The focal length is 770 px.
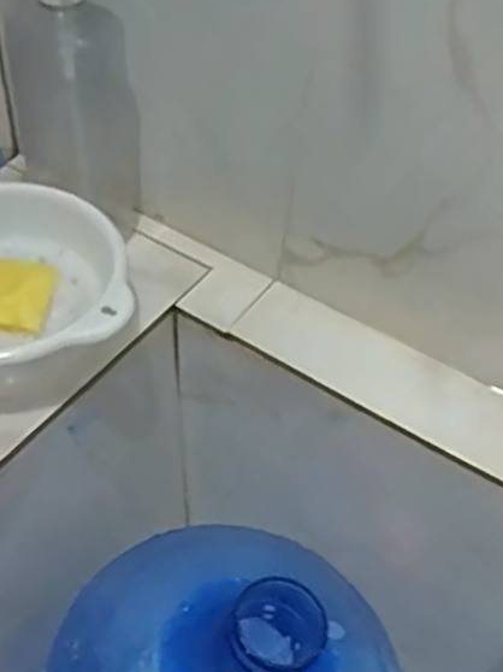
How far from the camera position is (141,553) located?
0.56m

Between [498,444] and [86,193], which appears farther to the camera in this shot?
[86,193]

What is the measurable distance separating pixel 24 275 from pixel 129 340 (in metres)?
0.10

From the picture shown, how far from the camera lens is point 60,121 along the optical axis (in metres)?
0.73

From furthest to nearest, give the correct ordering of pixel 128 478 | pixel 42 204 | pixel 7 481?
pixel 128 478
pixel 42 204
pixel 7 481

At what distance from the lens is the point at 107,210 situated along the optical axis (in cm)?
73.0

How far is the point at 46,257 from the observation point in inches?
27.45

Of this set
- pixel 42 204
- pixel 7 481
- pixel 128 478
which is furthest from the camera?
pixel 128 478

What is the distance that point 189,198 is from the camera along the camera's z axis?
0.74 m

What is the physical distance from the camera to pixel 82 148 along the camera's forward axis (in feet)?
2.27

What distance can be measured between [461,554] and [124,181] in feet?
1.66

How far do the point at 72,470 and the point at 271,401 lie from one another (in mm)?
232

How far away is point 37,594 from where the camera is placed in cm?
67.9

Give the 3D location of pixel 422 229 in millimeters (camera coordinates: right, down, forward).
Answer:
(133, -81, 620)

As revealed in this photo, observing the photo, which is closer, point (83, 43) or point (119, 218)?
point (83, 43)

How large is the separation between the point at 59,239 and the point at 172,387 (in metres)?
0.17

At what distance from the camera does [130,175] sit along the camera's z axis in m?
0.72

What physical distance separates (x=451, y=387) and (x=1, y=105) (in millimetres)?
558

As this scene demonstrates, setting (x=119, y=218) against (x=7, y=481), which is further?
(x=119, y=218)

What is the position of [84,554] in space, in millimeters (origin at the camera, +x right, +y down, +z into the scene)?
(-161, 211, 721)

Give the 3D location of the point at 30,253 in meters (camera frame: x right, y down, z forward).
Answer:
(-0.197, -0.073, 0.693)

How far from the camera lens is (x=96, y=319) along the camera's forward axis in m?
0.58

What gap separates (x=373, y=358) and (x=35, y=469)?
0.996 feet
